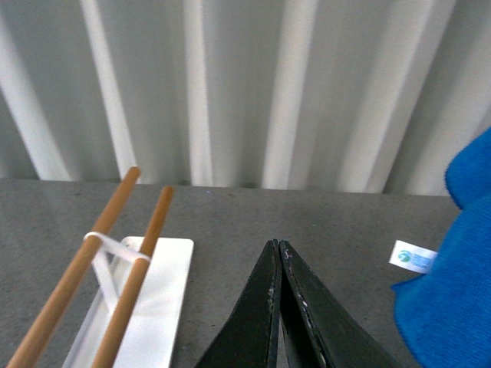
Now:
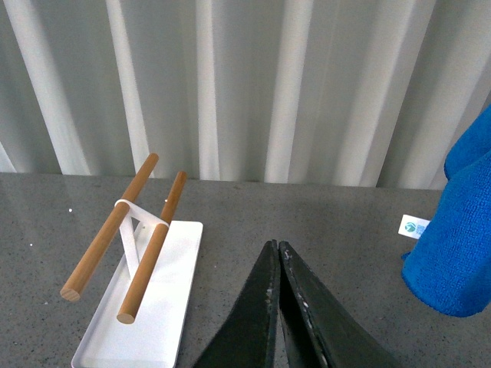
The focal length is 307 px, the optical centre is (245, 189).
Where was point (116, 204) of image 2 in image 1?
[87, 237]
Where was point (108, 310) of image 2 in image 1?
[83, 354]
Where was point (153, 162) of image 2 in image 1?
[132, 180]
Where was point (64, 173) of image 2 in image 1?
[40, 178]
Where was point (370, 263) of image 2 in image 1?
[379, 287]
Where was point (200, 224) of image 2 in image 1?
[190, 242]
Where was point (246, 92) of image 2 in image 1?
[242, 90]
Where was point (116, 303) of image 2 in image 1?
[92, 343]
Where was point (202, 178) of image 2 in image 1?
[193, 183]
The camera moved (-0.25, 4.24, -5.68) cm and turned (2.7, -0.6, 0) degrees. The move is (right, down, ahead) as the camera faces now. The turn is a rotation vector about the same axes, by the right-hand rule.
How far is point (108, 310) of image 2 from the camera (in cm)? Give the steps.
In image 1: (83, 354)
Lens distortion: small
With the camera's turn undone = (83, 354) rotated by (-2.7, 0.6, 0) degrees = (83, 372)
Disparity in y = 372 − 310 = 62 px
Pixels from centre = 372 − 189 = 183 px
Depth = (focal length × move down − pixels from centre × move ahead) / disparity = (307 × 4.24 − 183 × (-5.68)) / 62 = (1301.68 − (-1039.44)) / 62 = 2341.12 / 62 = 37.8 cm
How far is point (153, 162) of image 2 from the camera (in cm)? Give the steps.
In image 1: (132, 180)
Lens distortion: small
With the camera's turn undone = (132, 180) rotated by (-2.7, 0.6, 0) degrees = (136, 194)
Disparity in y = 194 − 162 = 32 px
Pixels from centre = 194 − 189 = 5 px
Depth = (focal length × move down − pixels from centre × move ahead) / disparity = (307 × 4.24 − 5 × (-5.68)) / 32 = (1301.68 − (-28.4)) / 32 = 1330.08 / 32 = 41.6 cm
